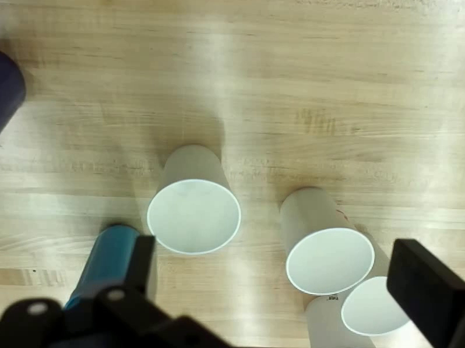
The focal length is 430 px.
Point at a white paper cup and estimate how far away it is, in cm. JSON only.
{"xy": [194, 215], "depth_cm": 37.5}
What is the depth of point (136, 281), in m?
0.123
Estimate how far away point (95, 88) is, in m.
0.393
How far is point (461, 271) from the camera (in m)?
0.508
